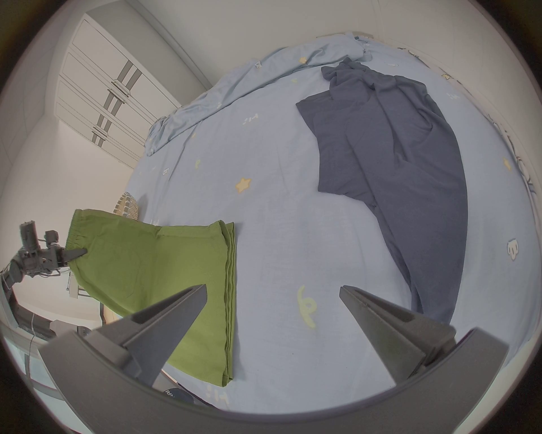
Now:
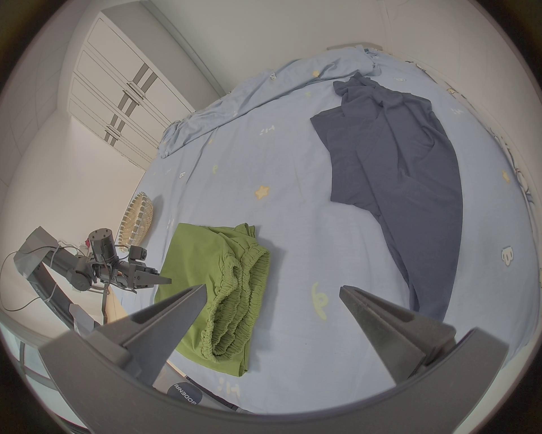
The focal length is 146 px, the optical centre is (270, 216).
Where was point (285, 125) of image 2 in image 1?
[269, 113]
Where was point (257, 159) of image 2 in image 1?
[238, 150]
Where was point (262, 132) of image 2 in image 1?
[245, 121]
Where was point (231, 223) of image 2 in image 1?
[207, 221]
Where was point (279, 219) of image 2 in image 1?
[261, 213]
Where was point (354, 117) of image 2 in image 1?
[343, 100]
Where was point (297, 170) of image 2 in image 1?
[281, 158]
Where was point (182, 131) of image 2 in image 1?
[167, 127]
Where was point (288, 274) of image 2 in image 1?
[271, 276]
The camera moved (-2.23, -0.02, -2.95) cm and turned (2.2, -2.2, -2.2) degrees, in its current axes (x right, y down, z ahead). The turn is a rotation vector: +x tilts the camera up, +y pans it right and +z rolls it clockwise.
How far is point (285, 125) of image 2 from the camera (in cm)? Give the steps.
In image 1: (269, 113)
Lens distortion: too large to triangulate
Depth by eye ~ 38.8 cm
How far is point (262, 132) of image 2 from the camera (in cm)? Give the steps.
In image 1: (245, 121)
Lens distortion: too large to triangulate
Depth by eye ~ 42.3 cm
